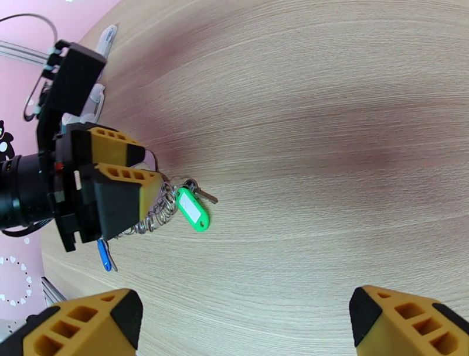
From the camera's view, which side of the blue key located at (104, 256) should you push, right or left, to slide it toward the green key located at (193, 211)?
left

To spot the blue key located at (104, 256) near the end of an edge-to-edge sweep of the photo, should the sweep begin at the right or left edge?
right

